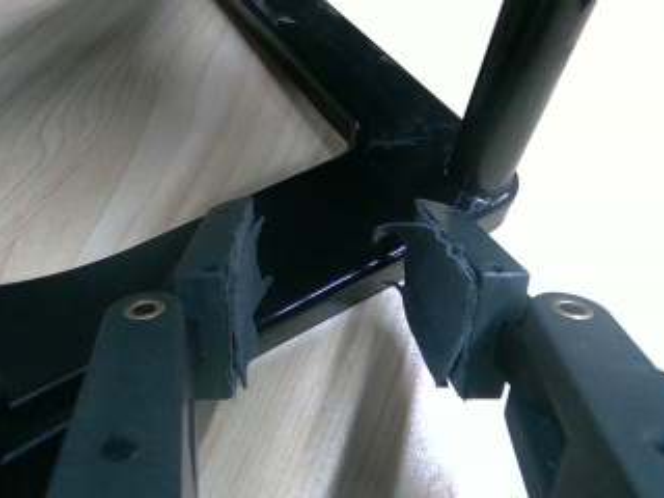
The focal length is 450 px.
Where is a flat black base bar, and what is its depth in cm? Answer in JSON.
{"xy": [320, 258], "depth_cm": 10.2}
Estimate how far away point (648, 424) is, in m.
0.052
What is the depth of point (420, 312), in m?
0.095
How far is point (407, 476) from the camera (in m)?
0.098
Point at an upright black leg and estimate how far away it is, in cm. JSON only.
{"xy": [507, 94], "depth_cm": 9.0}
